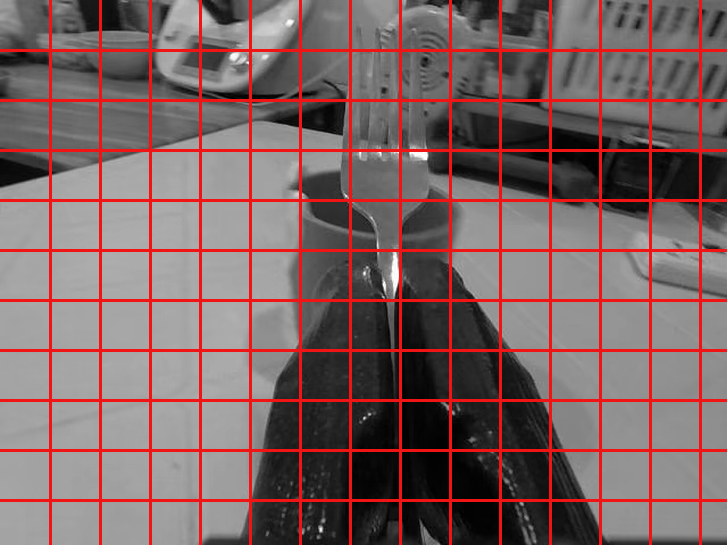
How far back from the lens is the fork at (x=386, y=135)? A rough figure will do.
around 13 centimeters

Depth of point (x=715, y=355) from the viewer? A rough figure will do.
around 29 centimeters

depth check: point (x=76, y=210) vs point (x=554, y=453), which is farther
point (x=76, y=210)

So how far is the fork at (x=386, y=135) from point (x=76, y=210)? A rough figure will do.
around 34 centimeters

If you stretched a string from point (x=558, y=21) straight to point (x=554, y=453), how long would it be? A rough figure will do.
around 61 centimeters

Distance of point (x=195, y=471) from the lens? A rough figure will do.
around 18 centimeters

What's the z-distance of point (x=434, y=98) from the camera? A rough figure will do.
around 59 centimeters

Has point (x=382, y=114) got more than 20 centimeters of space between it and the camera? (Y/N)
N

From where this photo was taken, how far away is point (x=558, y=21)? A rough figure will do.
around 54 centimeters

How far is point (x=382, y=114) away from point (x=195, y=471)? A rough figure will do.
around 15 centimeters

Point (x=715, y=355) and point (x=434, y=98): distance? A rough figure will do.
around 43 centimeters

